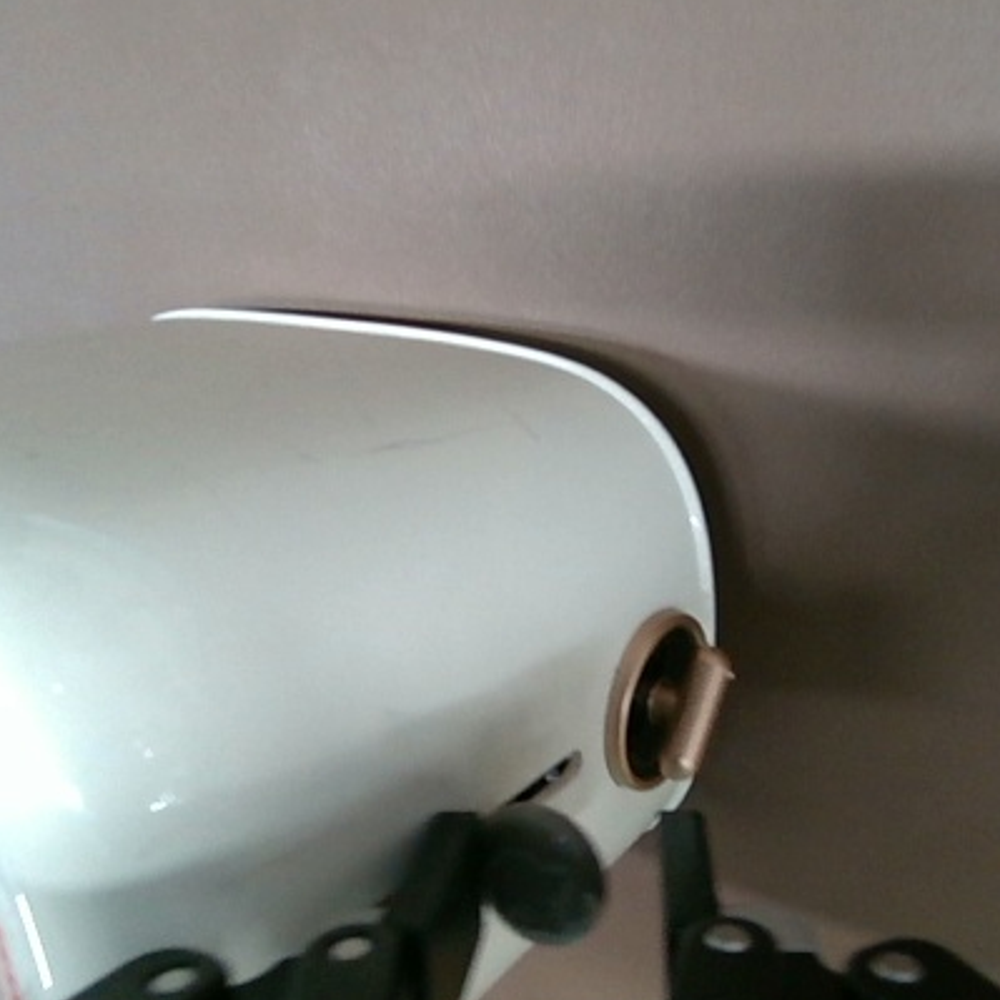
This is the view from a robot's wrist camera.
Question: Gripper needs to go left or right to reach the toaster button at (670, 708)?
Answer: right

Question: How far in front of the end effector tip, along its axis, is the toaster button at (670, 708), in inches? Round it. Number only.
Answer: 2

